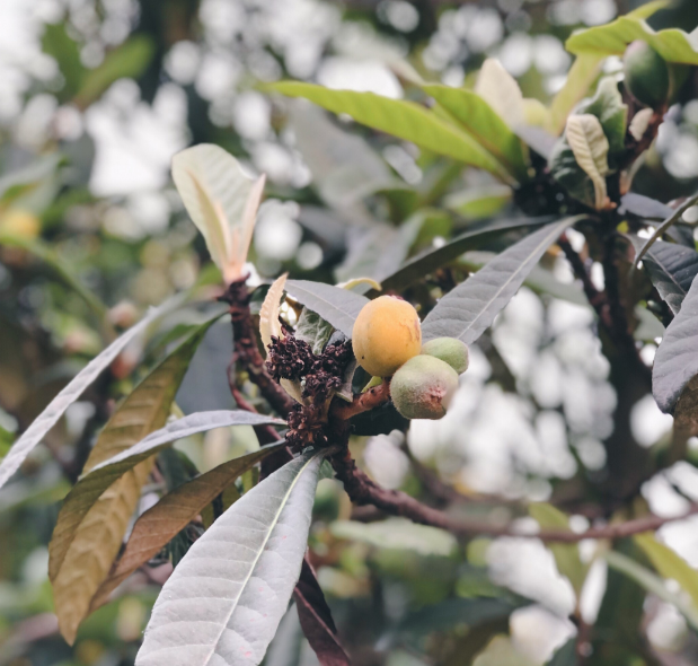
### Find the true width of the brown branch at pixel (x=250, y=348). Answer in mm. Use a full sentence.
The span of the brown branch at pixel (x=250, y=348) from edge to edge is 13 mm.

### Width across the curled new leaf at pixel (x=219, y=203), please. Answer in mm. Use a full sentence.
The width across the curled new leaf at pixel (x=219, y=203) works out to 41 mm.

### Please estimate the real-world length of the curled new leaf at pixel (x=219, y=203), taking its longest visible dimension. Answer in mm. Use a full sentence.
Judging from the image, the curled new leaf at pixel (x=219, y=203) is about 70 mm long.

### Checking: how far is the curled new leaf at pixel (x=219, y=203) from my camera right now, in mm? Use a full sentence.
The distance from the camera to the curled new leaf at pixel (x=219, y=203) is 513 mm.

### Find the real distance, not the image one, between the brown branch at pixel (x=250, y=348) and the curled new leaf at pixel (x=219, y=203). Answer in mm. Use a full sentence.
distance from the brown branch at pixel (x=250, y=348) to the curled new leaf at pixel (x=219, y=203) is roughly 80 mm

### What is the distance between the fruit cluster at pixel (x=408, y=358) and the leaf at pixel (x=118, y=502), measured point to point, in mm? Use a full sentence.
A string stretched from the fruit cluster at pixel (x=408, y=358) to the leaf at pixel (x=118, y=502) would measure 193 mm.

